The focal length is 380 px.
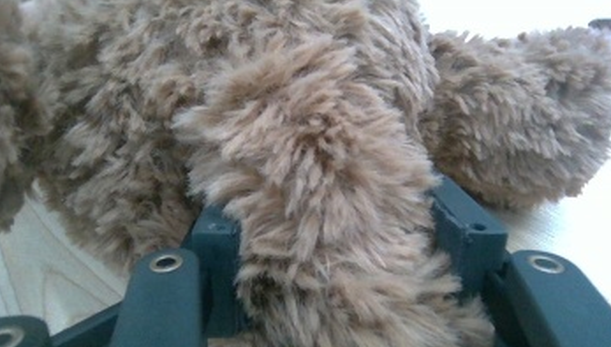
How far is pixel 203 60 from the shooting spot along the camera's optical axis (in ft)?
0.268

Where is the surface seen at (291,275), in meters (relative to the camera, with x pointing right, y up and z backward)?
(-0.003, -0.018, -0.069)

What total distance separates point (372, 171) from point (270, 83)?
2.7 cm

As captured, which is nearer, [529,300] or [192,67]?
[529,300]

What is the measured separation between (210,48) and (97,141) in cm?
3.3

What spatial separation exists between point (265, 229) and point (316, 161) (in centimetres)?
1.6

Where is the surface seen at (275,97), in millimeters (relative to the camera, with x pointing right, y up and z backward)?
(-6, 15, -78)

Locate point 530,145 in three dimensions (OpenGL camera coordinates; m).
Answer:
(0.064, 0.008, -0.110)

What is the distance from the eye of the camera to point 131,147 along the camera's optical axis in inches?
3.30

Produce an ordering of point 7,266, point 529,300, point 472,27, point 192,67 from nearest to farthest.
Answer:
1. point 529,300
2. point 192,67
3. point 7,266
4. point 472,27

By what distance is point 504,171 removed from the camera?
0.119 m

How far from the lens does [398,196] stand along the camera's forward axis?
0.078 meters

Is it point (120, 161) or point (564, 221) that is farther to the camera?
point (564, 221)

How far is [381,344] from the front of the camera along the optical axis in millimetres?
66

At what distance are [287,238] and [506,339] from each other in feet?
0.142

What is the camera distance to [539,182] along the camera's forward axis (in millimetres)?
120

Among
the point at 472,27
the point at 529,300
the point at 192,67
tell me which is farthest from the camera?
the point at 472,27

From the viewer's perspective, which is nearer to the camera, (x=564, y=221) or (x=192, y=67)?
(x=192, y=67)

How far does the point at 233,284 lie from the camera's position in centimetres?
7.1

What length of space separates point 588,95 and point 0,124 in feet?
0.487

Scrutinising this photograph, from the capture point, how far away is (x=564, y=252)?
0.155m

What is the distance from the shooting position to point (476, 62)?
0.109 metres

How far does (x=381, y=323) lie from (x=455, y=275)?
0.019 m
